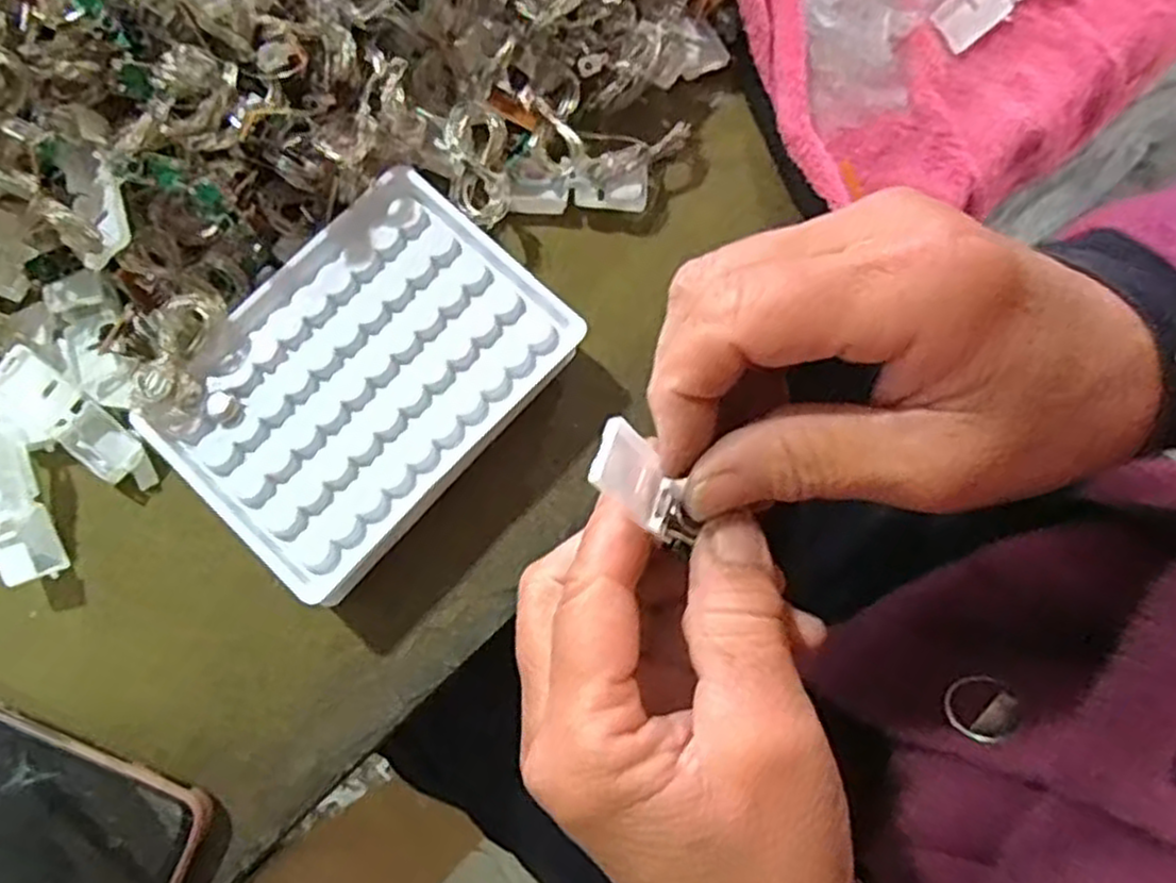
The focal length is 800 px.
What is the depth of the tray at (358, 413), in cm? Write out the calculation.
Opposite edges: (498, 243), (224, 523)
Actual size: about 13.8 cm
Size in the image = sqrt((498 - 224)^2 + (523 - 243)^2) = 392 px
Distance from the camera = focal length * actual size / size in the image = 800 * 13.8 / 392 = 28.2 cm
